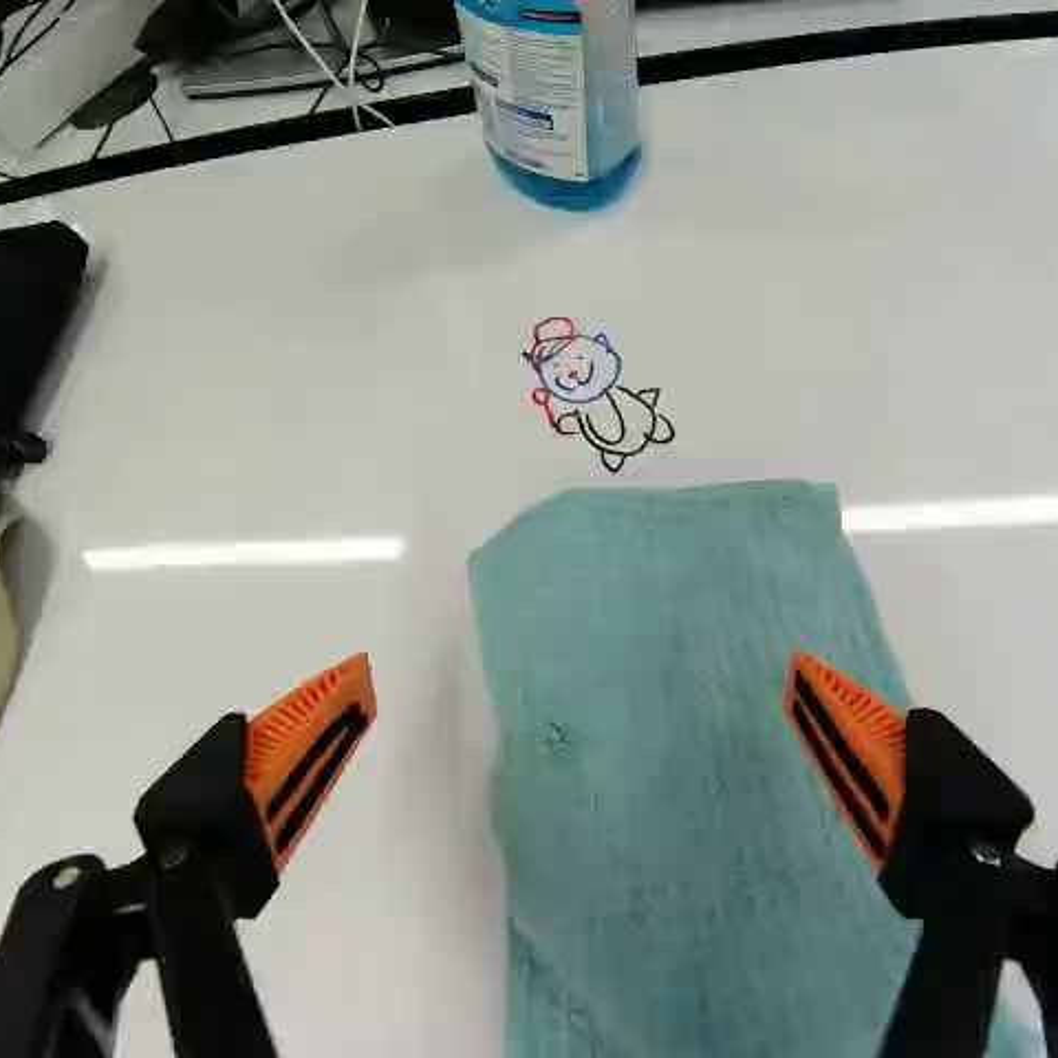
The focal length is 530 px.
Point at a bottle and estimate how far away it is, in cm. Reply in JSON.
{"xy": [547, 102], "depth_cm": 29.2}
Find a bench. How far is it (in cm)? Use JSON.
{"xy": [289, 441], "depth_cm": 30.4}
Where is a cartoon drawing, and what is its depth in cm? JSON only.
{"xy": [580, 369], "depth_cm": 29.9}
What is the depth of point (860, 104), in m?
0.36
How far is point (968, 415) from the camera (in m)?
0.26
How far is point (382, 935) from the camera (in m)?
0.20
